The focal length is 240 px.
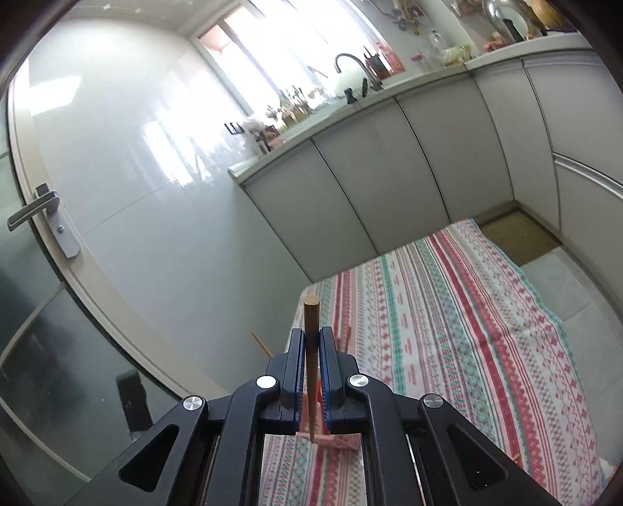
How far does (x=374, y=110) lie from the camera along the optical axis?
795mm

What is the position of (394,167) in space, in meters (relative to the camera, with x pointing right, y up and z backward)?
(0.350, 0.459, -0.924)

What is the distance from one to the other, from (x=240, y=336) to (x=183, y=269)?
0.949ft

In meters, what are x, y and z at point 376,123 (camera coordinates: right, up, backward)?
(0.260, 0.622, -0.826)

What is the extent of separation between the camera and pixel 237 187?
3.426 ft

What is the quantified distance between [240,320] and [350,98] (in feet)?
3.208

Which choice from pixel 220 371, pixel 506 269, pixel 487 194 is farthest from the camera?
pixel 487 194

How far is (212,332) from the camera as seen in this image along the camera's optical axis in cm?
66.1

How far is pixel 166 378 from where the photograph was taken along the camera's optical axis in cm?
37.0

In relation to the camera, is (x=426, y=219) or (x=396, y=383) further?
(x=426, y=219)

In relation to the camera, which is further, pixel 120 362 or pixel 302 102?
pixel 302 102

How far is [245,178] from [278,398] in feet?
3.669

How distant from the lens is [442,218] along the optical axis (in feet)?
3.314

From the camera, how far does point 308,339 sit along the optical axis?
4.57 inches

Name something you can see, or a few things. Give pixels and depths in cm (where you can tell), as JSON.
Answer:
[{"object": "brown wooden chopstick", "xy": [312, 343], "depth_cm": 11.7}, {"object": "handle", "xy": [33, 209]}, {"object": "pink basket", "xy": [331, 440], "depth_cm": 27.8}, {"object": "striped cloth", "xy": [448, 331], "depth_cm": 40.1}]

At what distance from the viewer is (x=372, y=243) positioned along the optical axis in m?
1.154

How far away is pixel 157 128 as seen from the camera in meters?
0.667

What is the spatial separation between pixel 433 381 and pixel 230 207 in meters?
0.947
